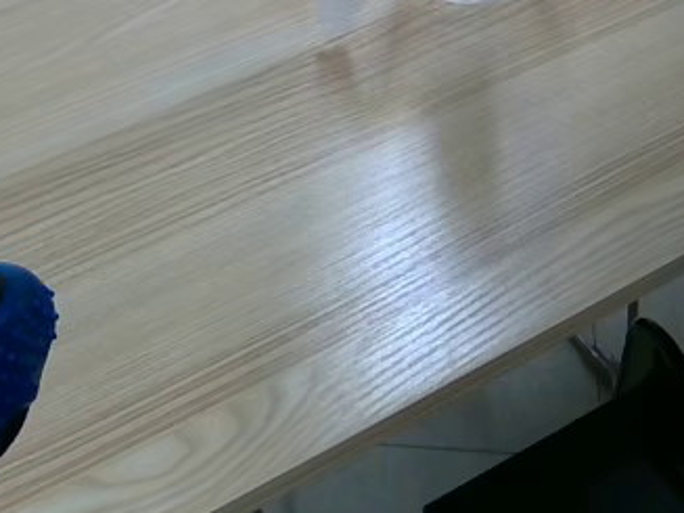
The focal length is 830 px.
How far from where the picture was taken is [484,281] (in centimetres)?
32.9

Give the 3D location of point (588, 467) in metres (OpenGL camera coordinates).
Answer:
(0.153, -0.132, -0.514)

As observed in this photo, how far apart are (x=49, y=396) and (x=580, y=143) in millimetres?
250

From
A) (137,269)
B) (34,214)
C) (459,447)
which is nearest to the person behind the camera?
(137,269)

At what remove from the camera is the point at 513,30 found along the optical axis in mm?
422

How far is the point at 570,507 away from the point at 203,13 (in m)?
0.361

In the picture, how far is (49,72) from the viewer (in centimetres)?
43.4

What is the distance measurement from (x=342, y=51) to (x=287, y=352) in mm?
179

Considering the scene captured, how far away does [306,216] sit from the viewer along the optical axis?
35.7 cm

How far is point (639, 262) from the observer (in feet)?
1.080

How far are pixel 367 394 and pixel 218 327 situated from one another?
67mm

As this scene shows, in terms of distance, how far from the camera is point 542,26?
1.387 feet

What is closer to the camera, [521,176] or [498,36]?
[521,176]

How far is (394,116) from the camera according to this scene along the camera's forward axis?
392 millimetres

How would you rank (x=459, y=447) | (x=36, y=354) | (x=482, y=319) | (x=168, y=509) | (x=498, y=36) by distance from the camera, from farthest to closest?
(x=459, y=447) > (x=498, y=36) > (x=482, y=319) > (x=168, y=509) > (x=36, y=354)

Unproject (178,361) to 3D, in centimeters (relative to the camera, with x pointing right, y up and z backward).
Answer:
(-6.4, -4.1, -31.7)

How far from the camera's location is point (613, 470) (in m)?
0.510

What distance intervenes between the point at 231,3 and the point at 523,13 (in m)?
0.159

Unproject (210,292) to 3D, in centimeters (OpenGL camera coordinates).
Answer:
(-5.4, -1.5, -33.7)

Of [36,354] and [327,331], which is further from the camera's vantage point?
[327,331]

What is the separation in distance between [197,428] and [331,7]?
0.229 metres

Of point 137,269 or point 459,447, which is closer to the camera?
point 137,269

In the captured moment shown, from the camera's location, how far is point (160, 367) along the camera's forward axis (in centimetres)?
31.7
